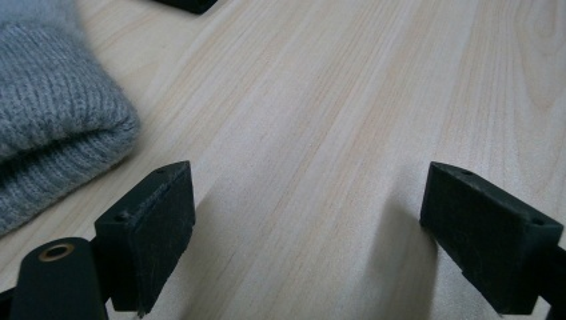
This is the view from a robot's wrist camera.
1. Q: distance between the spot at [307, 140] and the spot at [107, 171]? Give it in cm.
roughly 8.1 cm
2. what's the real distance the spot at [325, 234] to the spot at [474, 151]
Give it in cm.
approx 7.3 cm
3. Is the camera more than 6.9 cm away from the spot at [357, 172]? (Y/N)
Y.
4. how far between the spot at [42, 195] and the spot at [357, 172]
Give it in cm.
Roughly 11.5 cm in a straight line.
